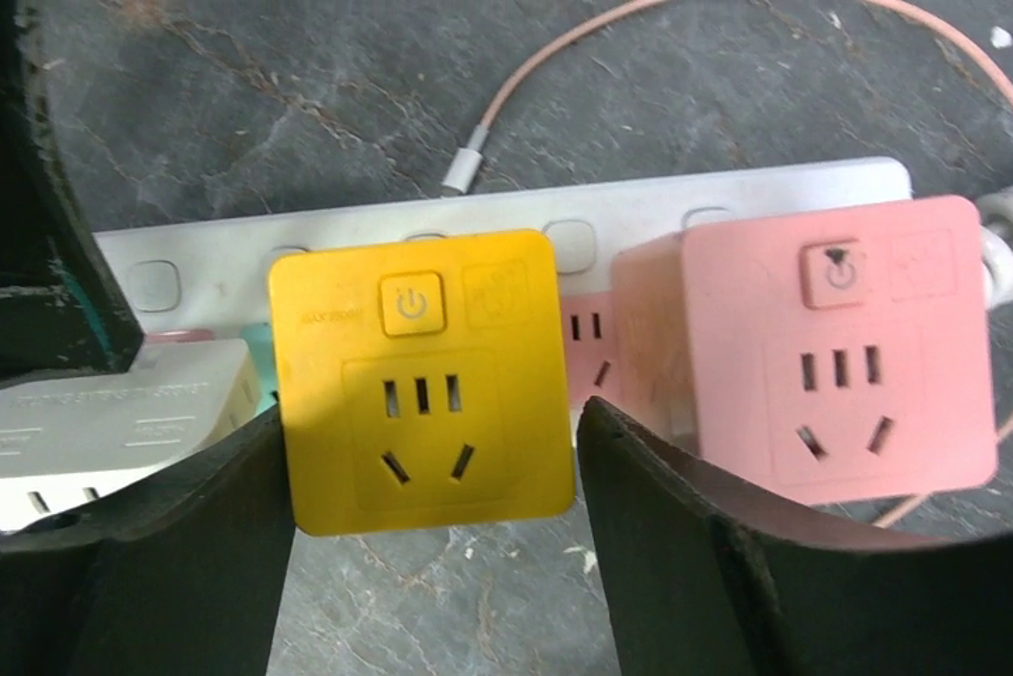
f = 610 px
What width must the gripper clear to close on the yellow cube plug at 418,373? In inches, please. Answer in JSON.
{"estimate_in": 2.3}
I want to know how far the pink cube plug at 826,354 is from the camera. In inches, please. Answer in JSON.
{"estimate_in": 4.7}
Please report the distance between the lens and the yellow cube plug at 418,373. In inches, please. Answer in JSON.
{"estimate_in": 4.8}
